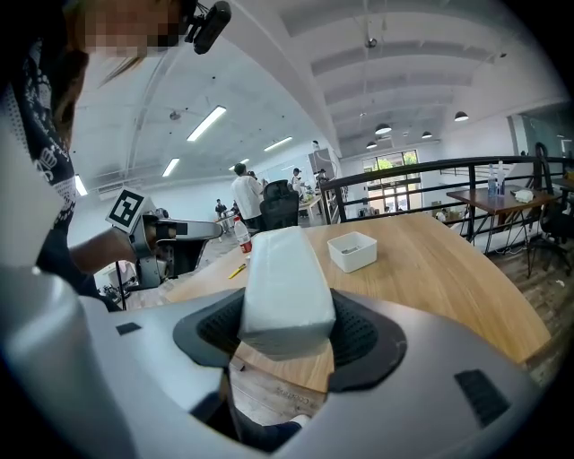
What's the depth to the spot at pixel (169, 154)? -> I'd say 3.28 meters.
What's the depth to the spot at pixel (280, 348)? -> I'd say 0.08 meters.
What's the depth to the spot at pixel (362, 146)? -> I'd say 4.72 meters.
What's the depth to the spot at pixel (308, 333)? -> I'd say 0.07 meters.
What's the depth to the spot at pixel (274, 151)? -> I'd say 5.38 meters.
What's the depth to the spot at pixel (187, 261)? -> I'd say 0.22 meters.
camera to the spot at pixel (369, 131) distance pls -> Around 4.34 meters.
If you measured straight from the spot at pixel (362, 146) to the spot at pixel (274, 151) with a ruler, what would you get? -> My estimate is 3.72 meters.
